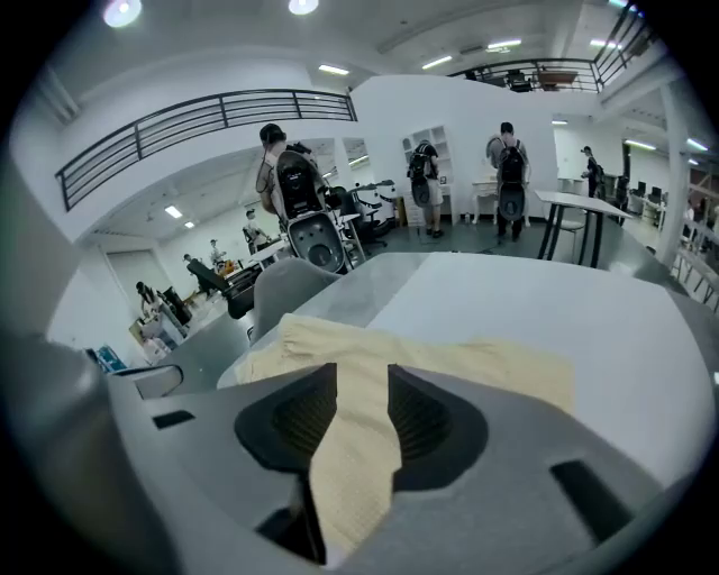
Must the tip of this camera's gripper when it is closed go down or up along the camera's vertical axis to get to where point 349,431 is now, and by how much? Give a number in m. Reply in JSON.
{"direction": "down", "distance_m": 0.130}

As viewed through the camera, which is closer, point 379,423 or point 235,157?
point 379,423

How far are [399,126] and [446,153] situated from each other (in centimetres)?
120.4

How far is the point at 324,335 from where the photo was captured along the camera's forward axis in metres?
0.291

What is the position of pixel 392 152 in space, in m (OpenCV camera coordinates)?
(0.709, -2.916, 3.252)

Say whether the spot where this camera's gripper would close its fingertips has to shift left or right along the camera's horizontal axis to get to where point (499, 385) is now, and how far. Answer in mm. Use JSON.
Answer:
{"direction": "right", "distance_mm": 181}

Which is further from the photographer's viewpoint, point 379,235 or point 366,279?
point 379,235

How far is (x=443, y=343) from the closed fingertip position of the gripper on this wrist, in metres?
0.199

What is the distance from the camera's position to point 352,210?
7.717 ft

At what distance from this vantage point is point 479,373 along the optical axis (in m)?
0.184

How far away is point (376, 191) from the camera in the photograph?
3.378m

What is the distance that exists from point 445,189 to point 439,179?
397 millimetres

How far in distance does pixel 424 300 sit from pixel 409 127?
405.1 cm

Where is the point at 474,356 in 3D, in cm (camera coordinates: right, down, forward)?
(16.3, 10.8, 20.6)

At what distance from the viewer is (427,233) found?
2.827 metres

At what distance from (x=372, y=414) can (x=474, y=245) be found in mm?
2487

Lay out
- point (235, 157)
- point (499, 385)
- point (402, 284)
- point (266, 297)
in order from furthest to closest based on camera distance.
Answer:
point (235, 157), point (266, 297), point (402, 284), point (499, 385)

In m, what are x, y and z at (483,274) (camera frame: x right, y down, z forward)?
(0.289, -0.017, 0.350)

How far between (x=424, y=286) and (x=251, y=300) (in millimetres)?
1508

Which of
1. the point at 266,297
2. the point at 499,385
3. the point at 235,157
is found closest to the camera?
the point at 499,385

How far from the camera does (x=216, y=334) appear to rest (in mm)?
2129

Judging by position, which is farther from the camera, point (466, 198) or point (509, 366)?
point (466, 198)

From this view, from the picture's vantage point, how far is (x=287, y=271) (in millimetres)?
745

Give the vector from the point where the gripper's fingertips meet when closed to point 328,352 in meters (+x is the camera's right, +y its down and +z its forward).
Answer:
(-0.048, 0.065, 0.164)

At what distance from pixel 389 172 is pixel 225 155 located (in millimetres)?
3369

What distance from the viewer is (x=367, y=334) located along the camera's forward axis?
29.0 cm

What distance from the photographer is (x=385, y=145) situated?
327.8 cm
